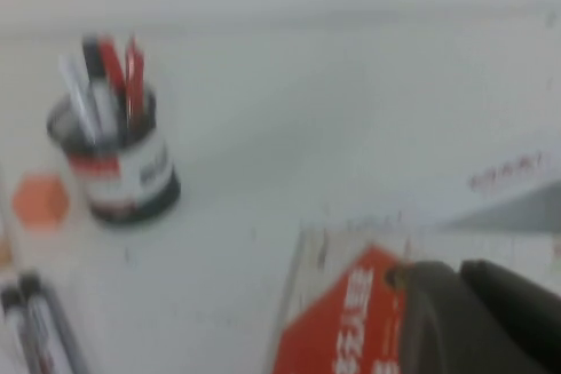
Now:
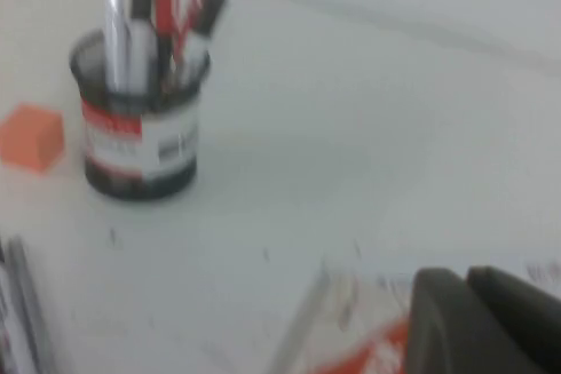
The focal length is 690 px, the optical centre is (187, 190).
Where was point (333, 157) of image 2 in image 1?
[292, 140]
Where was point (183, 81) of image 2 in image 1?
[139, 117]
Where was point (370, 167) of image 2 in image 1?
[324, 139]
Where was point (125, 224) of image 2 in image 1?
[134, 245]
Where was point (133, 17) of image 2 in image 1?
[91, 81]
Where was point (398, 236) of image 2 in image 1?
[357, 187]
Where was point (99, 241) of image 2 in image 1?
[116, 264]
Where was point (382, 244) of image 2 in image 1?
[346, 197]
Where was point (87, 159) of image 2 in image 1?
[89, 203]
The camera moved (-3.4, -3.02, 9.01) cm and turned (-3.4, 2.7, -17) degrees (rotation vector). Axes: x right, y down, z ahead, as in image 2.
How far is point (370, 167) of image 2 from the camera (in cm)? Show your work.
Match in image 1: (324, 139)
Lens distortion: small
With the camera's turn undone = (324, 139) rotated by (3.4, -2.7, 17) degrees = (306, 136)
Parallax in x = 306 - 370 = -64 px
Pixels from centre = 306 - 187 = 119 px
Depth = (focal length * move right - pixels from centre * move ahead) / parallax = (690 * (-3.4) - 119 * 9.01) / (-64) = (-2346 - 1072.19) / (-64) = -3418.19 / (-64) = 53.4 cm
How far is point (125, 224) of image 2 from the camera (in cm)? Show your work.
Match in image 1: (134, 245)
Lens distortion: small
With the camera's turn undone = (134, 245) rotated by (3.4, -2.7, 17) degrees = (94, 182)
Parallax in y = 182 - 224 = -42 px
Pixels from centre = 182 - 190 = -8 px
Depth = (focal length * move down - pixels from centre * move ahead) / parallax = (690 * (-3.02) - (-8) * 9.01) / (-42) = (-2083.8 - (-72.08)) / (-42) = -2011.72 / (-42) = 47.9 cm
